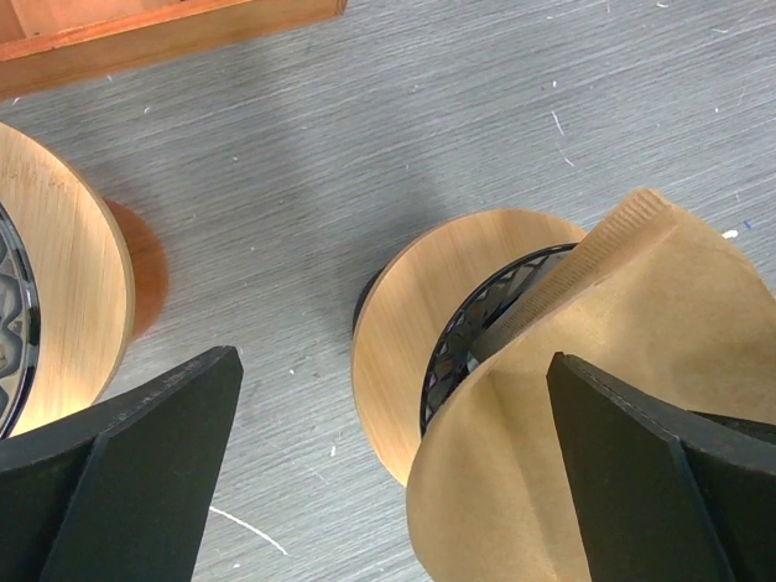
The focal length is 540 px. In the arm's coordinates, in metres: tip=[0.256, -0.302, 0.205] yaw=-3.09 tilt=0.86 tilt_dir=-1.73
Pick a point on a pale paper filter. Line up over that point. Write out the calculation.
Pale paper filter: pixel (652, 304)
Spot straight below the gripper: (364, 346)
Offset right in the picture ≈ 0.066 m
Offset up in the picture ≈ 0.017 m
Picture right, in the arm's axes = (cos(yaw), sin(yaw)) = (cos(-3.09), sin(-3.09)) = (-0.999, -0.052)
Picture up, in the arm's axes = (-sin(yaw), cos(yaw)) = (0.052, -0.999)
Move = offset right · picture right + offset up · picture up = 0.066 · (-0.999, -0.052) + 0.017 · (0.052, -0.999) = (-0.065, -0.020) m
Goal = tip + move = (0.256, -0.302) + (-0.065, -0.020) = (0.191, -0.322) m
Distance to move = √((-0.065)² + (-0.020)²) = 0.068 m
Lined up before moving (within 0.02 m)? 0.068 ≥ 0.02, so no
